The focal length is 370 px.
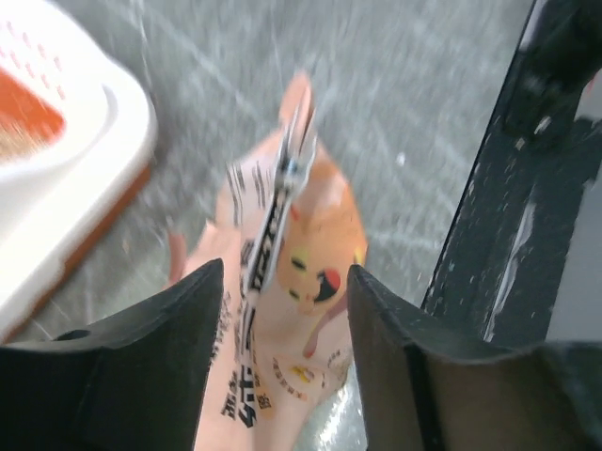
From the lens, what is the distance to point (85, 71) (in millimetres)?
270

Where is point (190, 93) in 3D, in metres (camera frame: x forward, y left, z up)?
(0.395, 0.118, 0.145)

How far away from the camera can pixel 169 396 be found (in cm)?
9.1

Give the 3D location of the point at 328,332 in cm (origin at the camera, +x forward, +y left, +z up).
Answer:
(27.2, -2.1, -7.7)

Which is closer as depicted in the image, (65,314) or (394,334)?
(394,334)

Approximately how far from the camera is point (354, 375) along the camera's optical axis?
13.08 inches

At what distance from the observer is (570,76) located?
15.22 inches

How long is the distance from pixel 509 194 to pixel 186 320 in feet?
1.242

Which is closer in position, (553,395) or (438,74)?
(553,395)

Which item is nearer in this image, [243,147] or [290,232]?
[290,232]

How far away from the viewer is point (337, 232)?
0.913 feet

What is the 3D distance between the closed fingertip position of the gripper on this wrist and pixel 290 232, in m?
0.116

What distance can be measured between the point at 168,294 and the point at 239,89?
34.0 centimetres

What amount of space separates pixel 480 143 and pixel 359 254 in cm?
21.5

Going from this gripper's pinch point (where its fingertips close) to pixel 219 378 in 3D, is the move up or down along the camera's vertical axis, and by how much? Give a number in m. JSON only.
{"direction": "down", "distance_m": 0.054}

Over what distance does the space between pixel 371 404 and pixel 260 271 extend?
101mm

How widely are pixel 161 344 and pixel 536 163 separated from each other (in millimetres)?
428

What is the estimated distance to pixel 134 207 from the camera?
14.24 inches

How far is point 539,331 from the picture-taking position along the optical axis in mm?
346

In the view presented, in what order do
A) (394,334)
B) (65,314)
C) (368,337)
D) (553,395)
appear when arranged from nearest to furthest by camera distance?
(553,395) → (394,334) → (368,337) → (65,314)

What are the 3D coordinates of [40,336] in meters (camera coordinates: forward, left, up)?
(0.328, 0.234, -0.098)

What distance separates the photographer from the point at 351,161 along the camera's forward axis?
384 millimetres

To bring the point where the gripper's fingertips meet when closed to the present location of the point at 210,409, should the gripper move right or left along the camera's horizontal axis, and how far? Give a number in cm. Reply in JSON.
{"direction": "left", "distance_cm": 3.6}

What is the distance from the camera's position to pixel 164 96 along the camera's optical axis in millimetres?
393

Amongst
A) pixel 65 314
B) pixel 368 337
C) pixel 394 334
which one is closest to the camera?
pixel 394 334

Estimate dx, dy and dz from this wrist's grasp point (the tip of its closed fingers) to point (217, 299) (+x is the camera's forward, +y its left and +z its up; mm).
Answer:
(-8, 26, -10)

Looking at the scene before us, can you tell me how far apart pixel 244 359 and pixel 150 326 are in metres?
0.107
